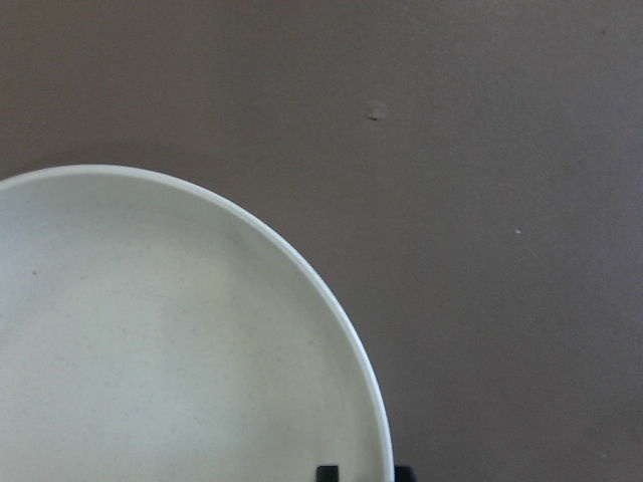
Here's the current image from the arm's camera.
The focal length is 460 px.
Q1. Tell me the distance from the camera to the surface at column 36, row 81.
A1. 7.0 inches

Q2. Report the depth value at the surface at column 16, row 458.
A2. 6.6 inches

Q3. Depth estimate for the surface at column 128, row 246, please.
A3. 6.5 inches

Q4. Check whether the distance from the camera to the surface at column 163, row 83 exceeds 3 inches.
A4. yes

Q5. How far is the surface at column 377, row 141 from where the picture was taken?
A5. 6.5 inches

Q6. The surface at column 163, row 83 and the surface at column 377, row 141: distance?
A6. 3.2 inches

Q7. Depth to the surface at column 56, row 226, please.
A7. 6.4 inches

